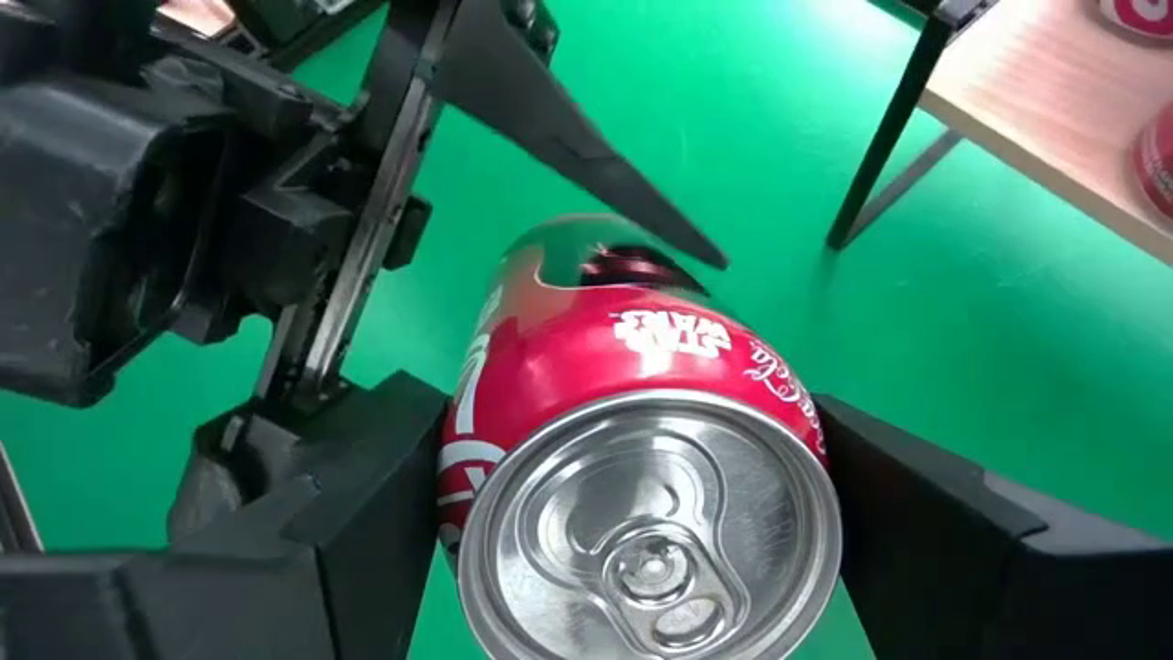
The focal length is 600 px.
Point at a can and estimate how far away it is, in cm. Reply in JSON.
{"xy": [642, 538], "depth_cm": 8.5}
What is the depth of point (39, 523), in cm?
39.8
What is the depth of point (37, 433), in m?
0.426
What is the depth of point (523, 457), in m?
0.079
